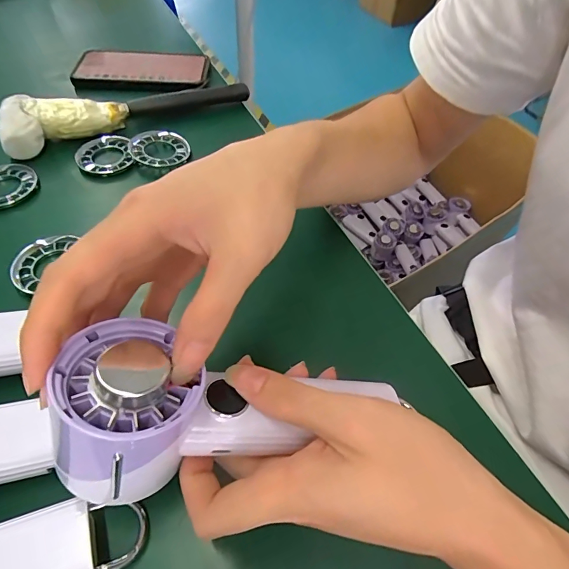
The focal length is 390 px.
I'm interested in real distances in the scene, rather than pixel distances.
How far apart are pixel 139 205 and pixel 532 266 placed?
25.9cm

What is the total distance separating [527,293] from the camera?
0.943 feet

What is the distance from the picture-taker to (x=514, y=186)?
117.6cm

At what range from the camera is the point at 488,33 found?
250mm

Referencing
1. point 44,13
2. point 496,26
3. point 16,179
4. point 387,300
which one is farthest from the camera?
point 44,13

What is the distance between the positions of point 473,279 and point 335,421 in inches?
11.86

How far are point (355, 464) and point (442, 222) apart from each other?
116.7 cm

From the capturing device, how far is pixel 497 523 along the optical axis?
0.511 ft

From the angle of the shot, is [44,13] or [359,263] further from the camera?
[44,13]

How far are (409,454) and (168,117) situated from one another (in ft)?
1.361

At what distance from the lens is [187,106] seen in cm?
43.7

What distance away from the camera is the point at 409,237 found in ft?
3.999

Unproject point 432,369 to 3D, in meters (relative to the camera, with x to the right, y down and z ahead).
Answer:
(0.115, 0.066, 0.304)

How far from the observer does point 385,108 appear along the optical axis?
33.9 centimetres

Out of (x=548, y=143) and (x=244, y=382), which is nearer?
(x=244, y=382)

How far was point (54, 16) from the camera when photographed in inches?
23.81

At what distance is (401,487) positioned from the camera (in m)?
0.157

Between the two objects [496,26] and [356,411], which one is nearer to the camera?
[356,411]

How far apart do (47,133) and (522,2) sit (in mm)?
400

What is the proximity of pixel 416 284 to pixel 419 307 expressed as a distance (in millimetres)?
275

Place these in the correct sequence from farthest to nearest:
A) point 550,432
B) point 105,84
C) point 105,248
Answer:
point 105,84 → point 550,432 → point 105,248

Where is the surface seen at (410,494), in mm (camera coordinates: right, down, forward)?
(50, 84, 157)

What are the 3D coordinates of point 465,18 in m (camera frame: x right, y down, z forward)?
(0.119, -0.175, 0.258)
